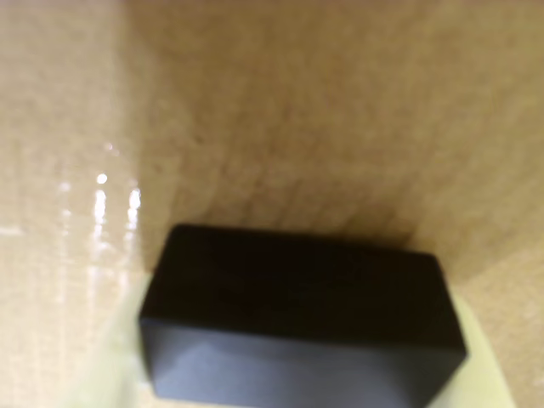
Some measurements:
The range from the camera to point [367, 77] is 8.6 cm.
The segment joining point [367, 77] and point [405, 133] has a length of 1.1 cm.
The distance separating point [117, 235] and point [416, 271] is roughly 4.3 cm.
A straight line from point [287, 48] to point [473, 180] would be 3.4 cm long.
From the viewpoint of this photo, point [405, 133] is 9.3 cm away.
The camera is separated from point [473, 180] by 9.9 cm.
